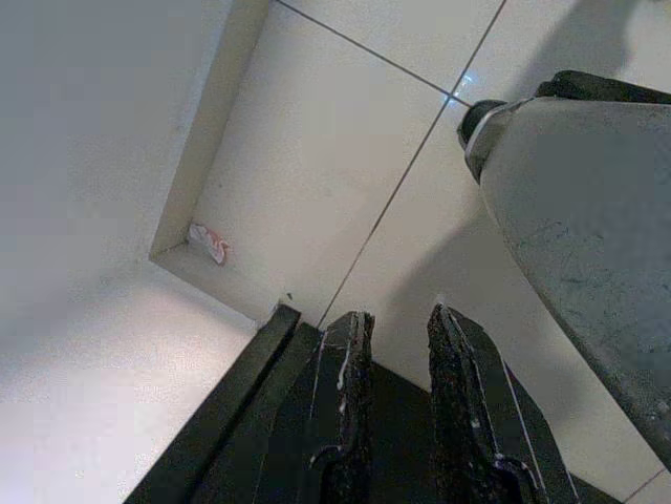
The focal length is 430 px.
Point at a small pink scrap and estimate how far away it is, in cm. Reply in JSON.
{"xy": [208, 240], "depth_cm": 69.2}
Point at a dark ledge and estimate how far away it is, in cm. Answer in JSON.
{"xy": [233, 436], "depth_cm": 44.6}
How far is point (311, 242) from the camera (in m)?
0.656
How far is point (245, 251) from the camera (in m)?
0.688
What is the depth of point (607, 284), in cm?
9.0
